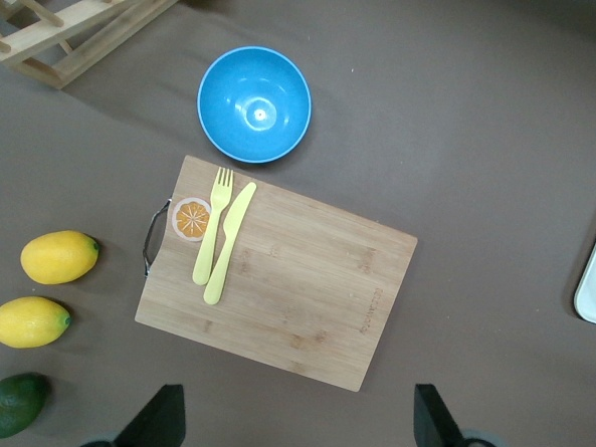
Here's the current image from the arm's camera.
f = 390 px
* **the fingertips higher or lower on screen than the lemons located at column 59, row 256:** Lower
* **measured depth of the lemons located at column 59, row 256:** 47.8 cm
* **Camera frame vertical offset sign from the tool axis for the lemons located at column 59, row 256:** Up
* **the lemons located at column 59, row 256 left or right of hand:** Left
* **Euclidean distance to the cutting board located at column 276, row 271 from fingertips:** 37.2 cm
